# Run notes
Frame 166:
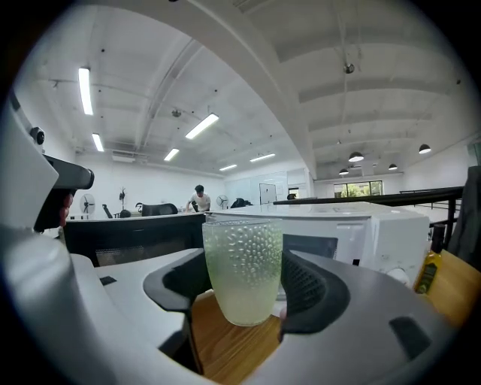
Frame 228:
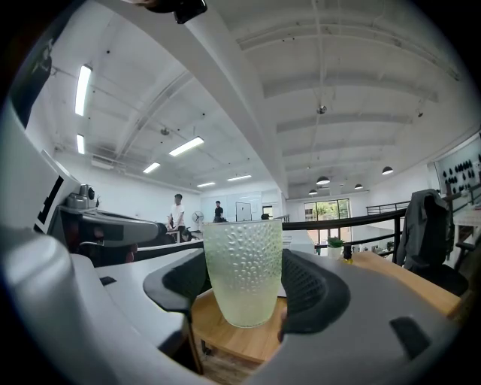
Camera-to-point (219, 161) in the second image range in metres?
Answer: approx. 5.96 m
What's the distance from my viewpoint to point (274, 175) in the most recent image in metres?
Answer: approx. 3.62 m
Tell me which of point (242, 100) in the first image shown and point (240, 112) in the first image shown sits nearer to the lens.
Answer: point (242, 100) in the first image shown
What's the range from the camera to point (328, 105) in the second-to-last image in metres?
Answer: approx. 2.68 m
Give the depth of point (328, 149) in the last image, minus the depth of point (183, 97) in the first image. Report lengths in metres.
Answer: 1.70 m
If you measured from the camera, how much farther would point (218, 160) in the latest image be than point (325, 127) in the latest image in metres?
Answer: approx. 2.45 m
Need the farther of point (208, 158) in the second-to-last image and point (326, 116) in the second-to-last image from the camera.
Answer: point (208, 158) in the second-to-last image
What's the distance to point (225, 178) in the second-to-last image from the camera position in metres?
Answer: approx. 8.60 m
